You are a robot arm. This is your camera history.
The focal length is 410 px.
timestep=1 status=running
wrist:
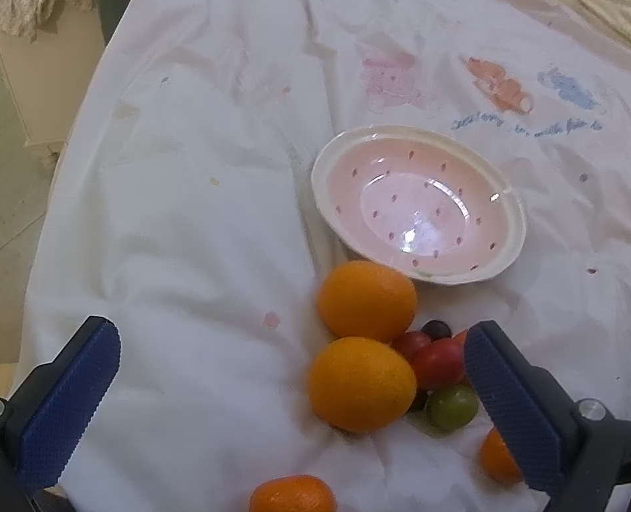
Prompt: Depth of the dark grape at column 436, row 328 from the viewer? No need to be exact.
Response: around 0.28 metres

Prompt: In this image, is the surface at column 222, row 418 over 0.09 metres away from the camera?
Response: yep

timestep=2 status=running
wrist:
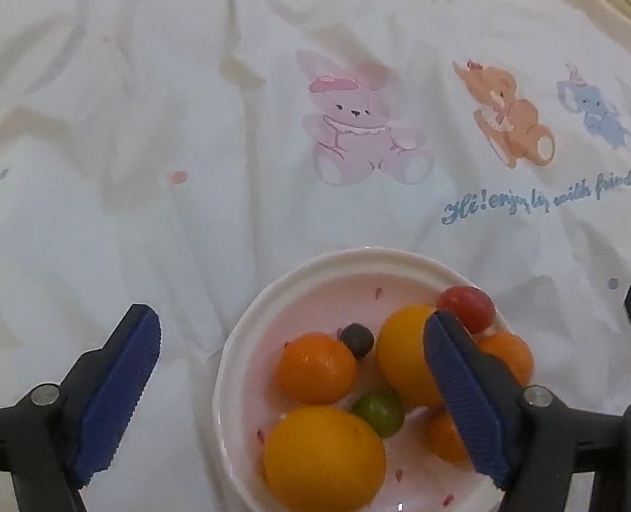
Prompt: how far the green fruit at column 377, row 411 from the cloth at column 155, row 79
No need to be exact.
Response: around 0.30 metres

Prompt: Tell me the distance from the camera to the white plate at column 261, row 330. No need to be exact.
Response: around 0.23 metres

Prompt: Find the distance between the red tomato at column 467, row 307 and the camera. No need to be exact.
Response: around 0.24 metres

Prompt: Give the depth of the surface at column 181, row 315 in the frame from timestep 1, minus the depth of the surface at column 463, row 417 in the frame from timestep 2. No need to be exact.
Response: 0.16 metres

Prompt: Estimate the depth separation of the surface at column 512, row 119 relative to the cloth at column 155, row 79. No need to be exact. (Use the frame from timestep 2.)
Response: around 0.06 metres

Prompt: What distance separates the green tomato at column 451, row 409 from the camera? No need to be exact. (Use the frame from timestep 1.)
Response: around 0.23 metres

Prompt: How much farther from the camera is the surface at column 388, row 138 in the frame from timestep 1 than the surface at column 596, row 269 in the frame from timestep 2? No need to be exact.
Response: 0.10 metres

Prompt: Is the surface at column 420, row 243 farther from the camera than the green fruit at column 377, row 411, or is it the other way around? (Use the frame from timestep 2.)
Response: the surface at column 420, row 243

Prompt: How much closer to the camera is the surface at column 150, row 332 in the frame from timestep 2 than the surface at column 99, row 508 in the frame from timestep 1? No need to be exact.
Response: 0.06 metres

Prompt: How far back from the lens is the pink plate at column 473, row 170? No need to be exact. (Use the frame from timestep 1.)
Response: around 0.39 metres

